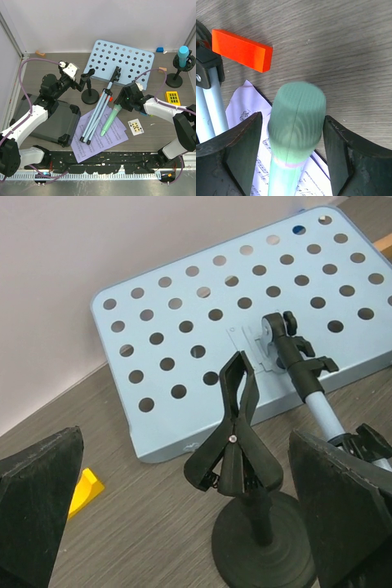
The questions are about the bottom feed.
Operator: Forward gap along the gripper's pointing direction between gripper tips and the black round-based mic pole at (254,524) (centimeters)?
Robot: 2.4 cm
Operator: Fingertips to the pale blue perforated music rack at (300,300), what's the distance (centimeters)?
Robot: 38.1 cm
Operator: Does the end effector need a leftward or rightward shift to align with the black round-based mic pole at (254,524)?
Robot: Right
